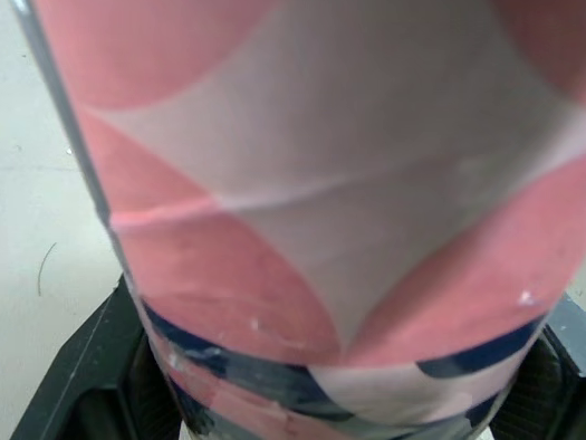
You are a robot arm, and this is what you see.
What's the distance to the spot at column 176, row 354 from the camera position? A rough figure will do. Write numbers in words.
Six centimetres
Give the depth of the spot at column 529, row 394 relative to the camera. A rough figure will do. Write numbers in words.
Seven centimetres
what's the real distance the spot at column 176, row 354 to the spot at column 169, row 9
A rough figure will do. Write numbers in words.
Four centimetres
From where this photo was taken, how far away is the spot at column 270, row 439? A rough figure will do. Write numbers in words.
Six centimetres
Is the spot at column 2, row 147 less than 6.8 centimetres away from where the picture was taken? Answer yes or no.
No
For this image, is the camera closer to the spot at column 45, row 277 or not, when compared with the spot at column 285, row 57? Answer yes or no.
No
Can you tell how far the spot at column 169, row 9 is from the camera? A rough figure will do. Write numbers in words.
Four centimetres
